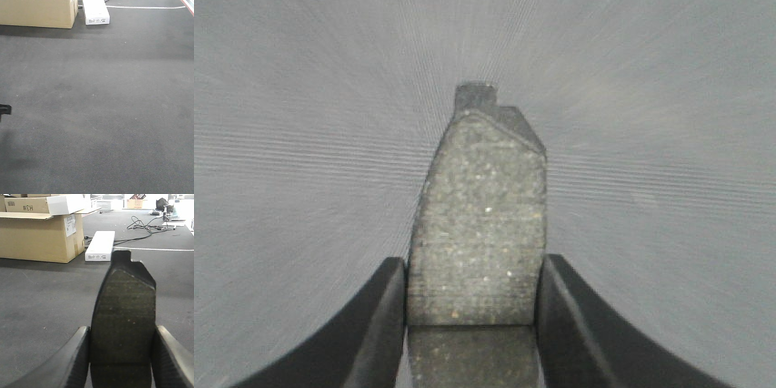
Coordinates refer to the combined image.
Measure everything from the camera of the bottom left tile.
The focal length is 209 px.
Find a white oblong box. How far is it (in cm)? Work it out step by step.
Location: (100, 245)
Opposite edges: (89, 246), (113, 246)
Size in pixels = 113 − 89 = 24 px
Actual size ≈ 14.0 cm
Distance from the camera = focal length × actual size ÷ size in pixels = 209 × 14.0 ÷ 24 = 121.9 cm
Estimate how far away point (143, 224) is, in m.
2.09
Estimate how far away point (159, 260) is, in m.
1.14
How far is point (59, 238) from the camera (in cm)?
103.6
